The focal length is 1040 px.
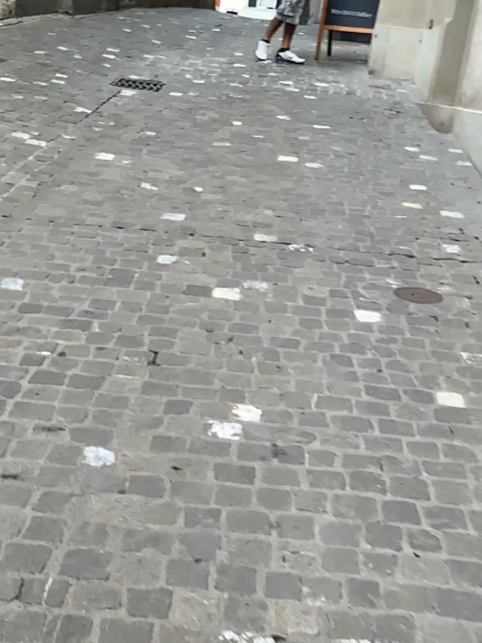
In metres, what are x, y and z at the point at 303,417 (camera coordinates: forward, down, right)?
(2.81, 0.26, 0.17)

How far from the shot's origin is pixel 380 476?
100 inches

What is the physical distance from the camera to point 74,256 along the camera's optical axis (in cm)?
390

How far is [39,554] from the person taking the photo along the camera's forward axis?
2.11 meters

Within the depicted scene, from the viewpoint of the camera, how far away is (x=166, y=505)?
2.34 m

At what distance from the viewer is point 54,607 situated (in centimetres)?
195

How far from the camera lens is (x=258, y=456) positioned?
259 centimetres

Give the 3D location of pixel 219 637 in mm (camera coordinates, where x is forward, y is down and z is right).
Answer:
(1915, 587, -39)

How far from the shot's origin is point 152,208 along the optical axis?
4.59m

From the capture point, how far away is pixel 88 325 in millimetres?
3294

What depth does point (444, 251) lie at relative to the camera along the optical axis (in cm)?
443
